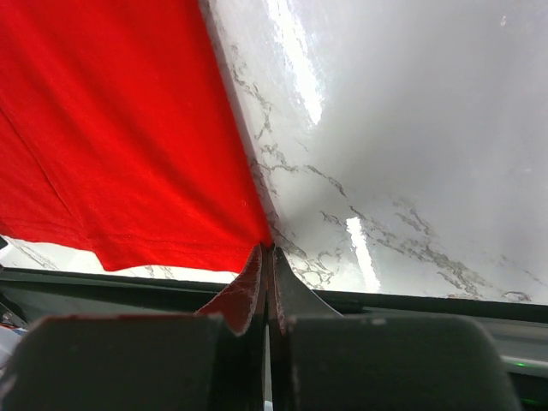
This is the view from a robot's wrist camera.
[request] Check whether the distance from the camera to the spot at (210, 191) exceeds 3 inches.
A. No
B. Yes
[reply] B. Yes
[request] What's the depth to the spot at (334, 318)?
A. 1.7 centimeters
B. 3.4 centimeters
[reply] B. 3.4 centimeters
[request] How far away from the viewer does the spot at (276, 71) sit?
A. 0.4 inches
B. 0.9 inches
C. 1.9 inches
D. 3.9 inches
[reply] D. 3.9 inches
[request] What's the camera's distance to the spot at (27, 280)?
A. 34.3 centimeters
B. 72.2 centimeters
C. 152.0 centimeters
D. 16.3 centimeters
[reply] A. 34.3 centimeters
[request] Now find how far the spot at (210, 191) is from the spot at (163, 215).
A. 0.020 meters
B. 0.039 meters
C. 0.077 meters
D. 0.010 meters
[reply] B. 0.039 meters
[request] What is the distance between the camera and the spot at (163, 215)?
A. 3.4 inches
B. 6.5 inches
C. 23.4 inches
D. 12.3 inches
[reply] B. 6.5 inches
